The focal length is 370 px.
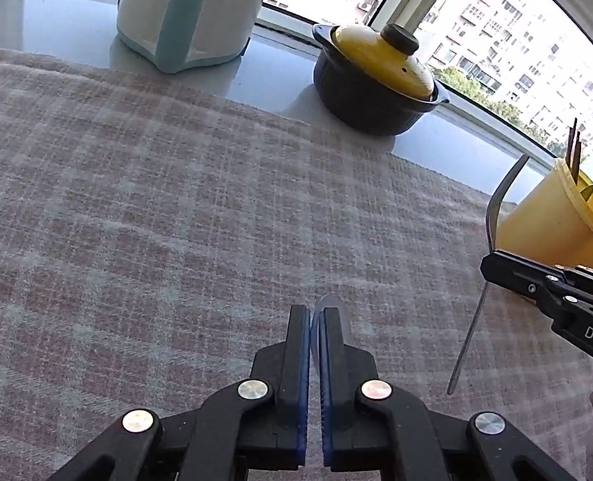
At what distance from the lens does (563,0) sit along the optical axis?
398 millimetres

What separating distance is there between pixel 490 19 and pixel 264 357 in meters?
0.67

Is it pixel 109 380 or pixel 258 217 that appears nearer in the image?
pixel 109 380

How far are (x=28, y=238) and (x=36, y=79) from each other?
0.18 m

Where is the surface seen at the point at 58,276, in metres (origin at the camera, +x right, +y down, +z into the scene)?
(-0.150, 0.024, 0.195)

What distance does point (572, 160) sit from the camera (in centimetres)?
31.2

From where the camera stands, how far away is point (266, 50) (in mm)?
455

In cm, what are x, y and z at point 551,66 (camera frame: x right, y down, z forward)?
(51.5, -34.9, 54.8)

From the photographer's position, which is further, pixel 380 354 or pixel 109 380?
pixel 380 354

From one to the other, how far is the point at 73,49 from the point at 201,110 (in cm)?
17.9

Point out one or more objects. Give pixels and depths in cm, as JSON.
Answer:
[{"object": "checked cloth", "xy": [72, 207], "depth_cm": 22.4}]

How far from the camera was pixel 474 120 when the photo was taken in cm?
63.2

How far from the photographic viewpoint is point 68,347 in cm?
17.7

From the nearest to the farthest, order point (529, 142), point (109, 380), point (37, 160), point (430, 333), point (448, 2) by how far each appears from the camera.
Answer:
point (109, 380) < point (37, 160) < point (430, 333) < point (448, 2) < point (529, 142)

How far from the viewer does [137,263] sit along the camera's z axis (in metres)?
0.23

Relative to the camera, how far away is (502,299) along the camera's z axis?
1.186 ft

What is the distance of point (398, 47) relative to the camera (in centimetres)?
37.4

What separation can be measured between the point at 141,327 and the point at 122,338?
0.046 feet
